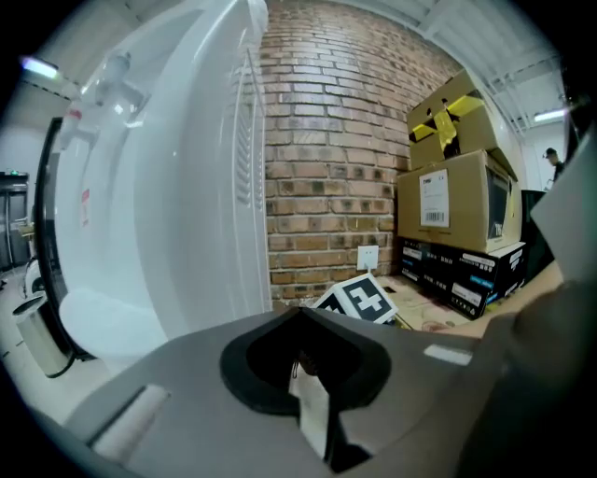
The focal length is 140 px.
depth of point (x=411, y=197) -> Maybe 15in.
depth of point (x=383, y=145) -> Maybe 17in.
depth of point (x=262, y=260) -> Maybe 10in.
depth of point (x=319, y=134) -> Maybe 17in.
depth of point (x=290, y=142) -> Maybe 17in.
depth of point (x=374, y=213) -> Maybe 19in.
